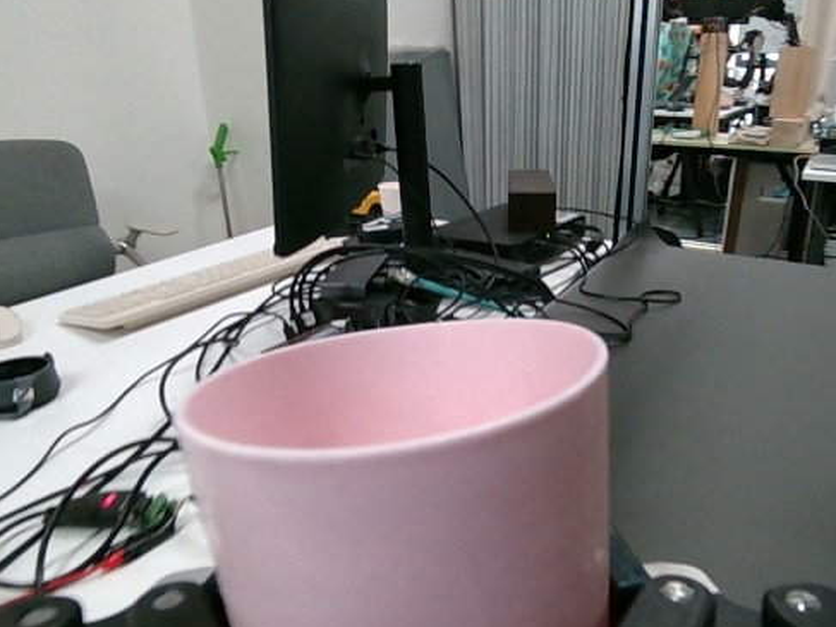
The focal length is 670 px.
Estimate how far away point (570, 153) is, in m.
2.458
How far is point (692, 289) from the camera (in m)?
1.005
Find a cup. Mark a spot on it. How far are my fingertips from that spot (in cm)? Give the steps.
Where the fingertips would meet: pixel (444, 550), depth ~ 16.4 cm
Cup: pixel (399, 481), depth ~ 8.3 cm
Ahead = object depth - fingertip depth = 8.3 - 16.4 = -8.1 cm
Right of the fingertips ~ -0.1 cm
Down from the fingertips ~ -3.9 cm
Straight-line distance = sqrt(ahead**2 + right**2 + down**2) = sqrt((-8.1)**2 + (-0.1)**2 + (-3.9)**2) = 9.0 cm
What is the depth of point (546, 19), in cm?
232.7
